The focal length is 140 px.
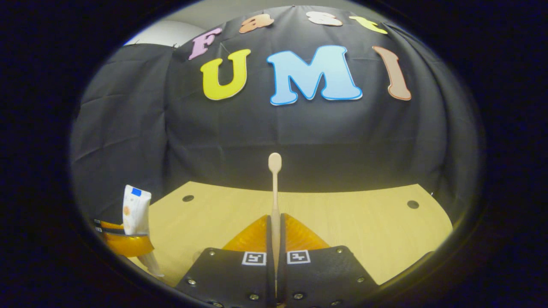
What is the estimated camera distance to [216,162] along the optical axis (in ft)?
2.332

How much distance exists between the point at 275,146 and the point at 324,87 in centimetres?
34.8

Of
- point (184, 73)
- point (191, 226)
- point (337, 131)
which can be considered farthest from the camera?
point (184, 73)

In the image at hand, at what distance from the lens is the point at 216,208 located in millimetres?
406

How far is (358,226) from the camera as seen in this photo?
273 millimetres

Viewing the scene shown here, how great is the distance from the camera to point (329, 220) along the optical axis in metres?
0.321

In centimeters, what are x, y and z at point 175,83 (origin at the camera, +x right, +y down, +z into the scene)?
(-71.7, -60.9, 66.0)

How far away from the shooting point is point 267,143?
59.9 cm

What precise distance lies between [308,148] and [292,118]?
152 mm

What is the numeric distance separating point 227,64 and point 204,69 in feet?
0.553

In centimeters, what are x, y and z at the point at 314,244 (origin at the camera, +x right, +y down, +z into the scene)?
(3.0, 7.4, 8.1)

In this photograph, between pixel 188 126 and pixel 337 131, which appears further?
pixel 188 126

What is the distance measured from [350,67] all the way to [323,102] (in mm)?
227

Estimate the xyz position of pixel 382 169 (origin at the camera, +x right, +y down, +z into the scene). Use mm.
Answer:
(456, 56, 454)

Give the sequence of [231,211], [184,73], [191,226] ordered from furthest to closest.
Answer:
[184,73]
[231,211]
[191,226]

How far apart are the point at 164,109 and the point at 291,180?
3.503ft

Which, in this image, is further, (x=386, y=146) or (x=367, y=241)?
(x=386, y=146)

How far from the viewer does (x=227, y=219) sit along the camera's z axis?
0.354 m

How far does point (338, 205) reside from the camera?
38.1 centimetres

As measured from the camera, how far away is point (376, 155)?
451 mm

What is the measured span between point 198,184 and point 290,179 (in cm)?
44.8

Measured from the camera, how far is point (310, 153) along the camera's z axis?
544 mm

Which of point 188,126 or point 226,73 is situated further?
point 188,126
